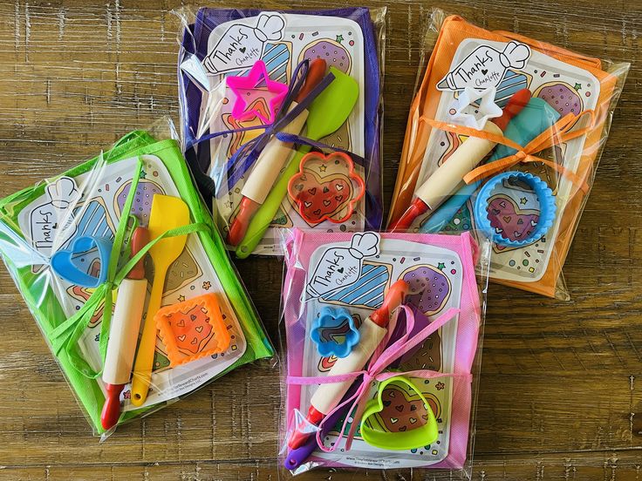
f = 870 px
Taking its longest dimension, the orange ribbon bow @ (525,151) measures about 16.3 centimeters.
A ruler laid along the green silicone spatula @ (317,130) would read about 20.6 centimeters.
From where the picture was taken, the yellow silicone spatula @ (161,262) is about 82.2 centimeters away.
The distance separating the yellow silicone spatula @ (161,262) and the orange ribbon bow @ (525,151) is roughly 36.6 centimeters.
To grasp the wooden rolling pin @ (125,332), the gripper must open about 2.7 centimeters.
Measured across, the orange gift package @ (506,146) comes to 19.6 centimeters.
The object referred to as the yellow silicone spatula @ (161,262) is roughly 20.0 centimeters long.
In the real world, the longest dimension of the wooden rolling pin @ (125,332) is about 19.1 centimeters.
